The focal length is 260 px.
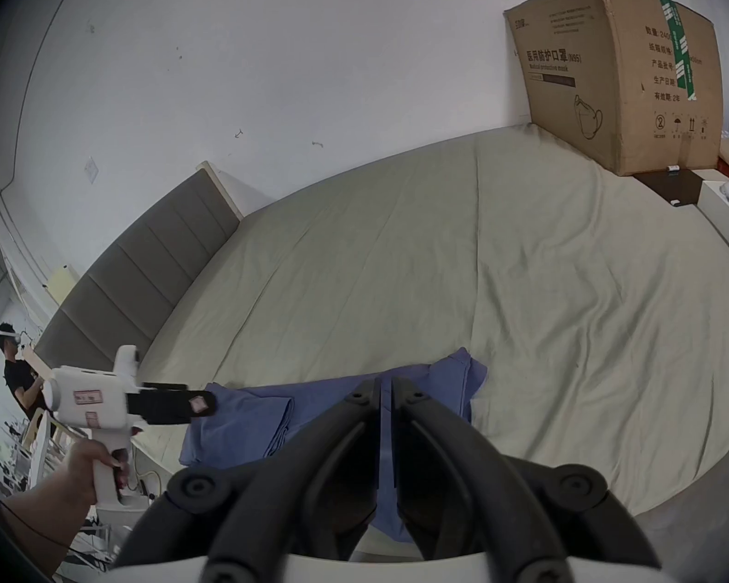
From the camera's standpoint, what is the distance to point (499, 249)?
1.312 ft

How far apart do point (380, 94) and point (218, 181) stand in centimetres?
92.2

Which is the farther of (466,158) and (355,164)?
(355,164)

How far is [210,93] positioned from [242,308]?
1.065m

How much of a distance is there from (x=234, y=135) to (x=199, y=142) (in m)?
0.234

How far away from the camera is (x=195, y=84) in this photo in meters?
0.802

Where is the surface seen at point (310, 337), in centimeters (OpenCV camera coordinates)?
(-9.2, 7.9, 44.1)

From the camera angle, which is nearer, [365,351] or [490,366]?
[490,366]

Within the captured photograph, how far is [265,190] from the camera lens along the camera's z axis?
3.948 feet

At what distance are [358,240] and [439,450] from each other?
558 millimetres

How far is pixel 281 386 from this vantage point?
1.252 feet

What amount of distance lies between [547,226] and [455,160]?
0.458 metres

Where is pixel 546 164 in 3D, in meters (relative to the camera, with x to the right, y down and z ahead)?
(0.481, -0.332, 0.522)

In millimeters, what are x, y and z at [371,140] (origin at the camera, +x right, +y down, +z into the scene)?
(20, -635, 978)

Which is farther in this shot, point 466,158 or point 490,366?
point 466,158

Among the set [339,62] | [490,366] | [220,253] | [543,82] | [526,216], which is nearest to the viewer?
[490,366]

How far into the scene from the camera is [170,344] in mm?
657

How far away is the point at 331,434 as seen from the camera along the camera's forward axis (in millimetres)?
72

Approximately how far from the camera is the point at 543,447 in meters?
0.194

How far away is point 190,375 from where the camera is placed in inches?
19.96

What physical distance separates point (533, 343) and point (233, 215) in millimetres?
1402

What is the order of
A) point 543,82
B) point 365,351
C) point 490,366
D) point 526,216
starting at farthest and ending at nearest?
1. point 543,82
2. point 526,216
3. point 365,351
4. point 490,366

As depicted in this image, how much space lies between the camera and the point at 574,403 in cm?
20.4
